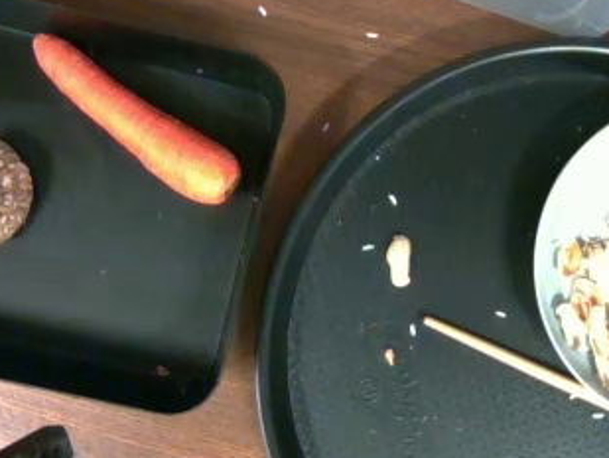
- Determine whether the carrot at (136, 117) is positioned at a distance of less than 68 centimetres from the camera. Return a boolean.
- True
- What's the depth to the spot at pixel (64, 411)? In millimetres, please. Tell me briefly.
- The spot at pixel (64, 411) is at a depth of 375 millimetres.
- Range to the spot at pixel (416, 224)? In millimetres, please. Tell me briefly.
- The estimated depth of the spot at pixel (416, 224) from the camera is 367 millimetres.
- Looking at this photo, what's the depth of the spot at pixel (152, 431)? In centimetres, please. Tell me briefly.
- Relative to the camera, the spot at pixel (152, 431) sits at a depth of 37.3 centimetres.
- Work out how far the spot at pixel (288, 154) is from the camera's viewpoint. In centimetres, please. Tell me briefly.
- From the lens, the spot at pixel (288, 154) is about 37.4 centimetres away.
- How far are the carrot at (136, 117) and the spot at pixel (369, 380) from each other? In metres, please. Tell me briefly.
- The carrot at (136, 117) and the spot at pixel (369, 380) are 0.191 metres apart.
